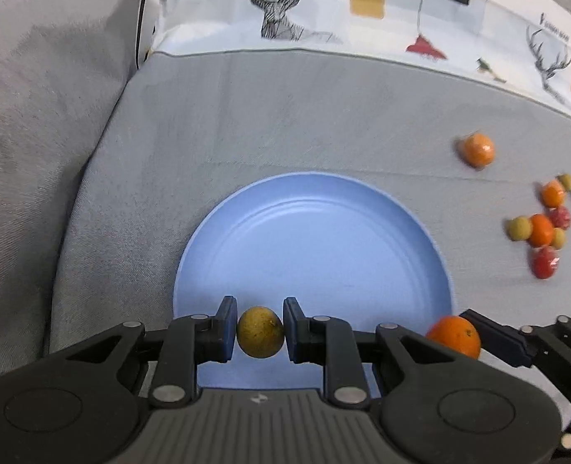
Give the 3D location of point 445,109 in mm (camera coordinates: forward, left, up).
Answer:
(349, -216, 161)

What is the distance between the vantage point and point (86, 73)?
20.0cm

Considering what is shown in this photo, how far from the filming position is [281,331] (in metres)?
0.127

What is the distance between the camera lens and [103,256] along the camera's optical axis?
201 mm

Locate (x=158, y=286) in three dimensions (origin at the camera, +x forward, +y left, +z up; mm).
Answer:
(207, 91, -40)

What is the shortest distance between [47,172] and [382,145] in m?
0.303

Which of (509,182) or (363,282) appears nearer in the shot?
(363,282)

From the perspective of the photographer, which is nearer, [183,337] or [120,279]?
[183,337]

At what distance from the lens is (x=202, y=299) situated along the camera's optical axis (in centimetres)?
19.6

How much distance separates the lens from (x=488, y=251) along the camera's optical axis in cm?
25.5

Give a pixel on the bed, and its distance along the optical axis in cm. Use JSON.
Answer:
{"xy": [312, 118], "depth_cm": 31.0}

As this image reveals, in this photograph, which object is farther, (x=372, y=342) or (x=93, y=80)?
(x=93, y=80)

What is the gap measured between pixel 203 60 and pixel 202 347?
0.374 m

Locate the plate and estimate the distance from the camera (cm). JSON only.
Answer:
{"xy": [333, 210], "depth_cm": 24.4}

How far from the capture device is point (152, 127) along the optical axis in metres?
0.279

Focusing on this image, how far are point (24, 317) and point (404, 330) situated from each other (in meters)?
0.209

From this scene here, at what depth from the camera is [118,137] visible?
0.837 ft

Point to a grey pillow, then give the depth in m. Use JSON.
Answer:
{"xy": [34, 98], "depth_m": 0.144}

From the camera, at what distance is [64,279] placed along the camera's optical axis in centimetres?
17.2

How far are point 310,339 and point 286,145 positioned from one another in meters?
0.225
